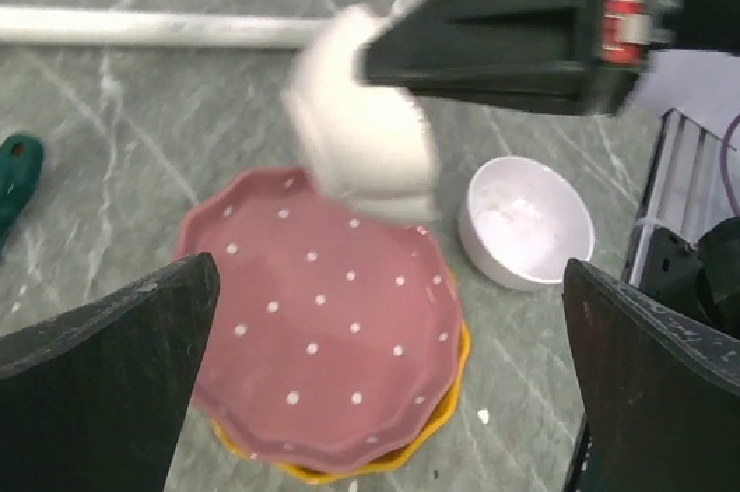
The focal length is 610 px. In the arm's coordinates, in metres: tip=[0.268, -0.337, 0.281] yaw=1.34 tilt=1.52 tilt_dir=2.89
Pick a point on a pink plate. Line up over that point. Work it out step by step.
Pink plate: pixel (325, 379)
Going straight down, the gripper lands at: (249, 461)
Offset right in the picture ≈ 0.039 m
Offset up in the picture ≈ 0.053 m
Picture right, in the arm's axes = (cos(yaw), sin(yaw)) = (cos(1.34), sin(1.34)) = (0.229, 0.973)
Picture up, in the arm's axes = (-sin(yaw), cos(yaw)) = (-0.973, 0.229)
Move = offset right · picture right + offset up · picture up = 0.039 · (0.229, 0.973) + 0.053 · (-0.973, 0.229) = (-0.043, 0.050) m
Target = tip + move = (0.268, -0.337) + (-0.043, 0.050) = (0.225, -0.287) m
Length of the move = √((-0.043)² + 0.050²) = 0.066 m
Already lined up (within 0.02 m)? 0.066 ≥ 0.02, so no
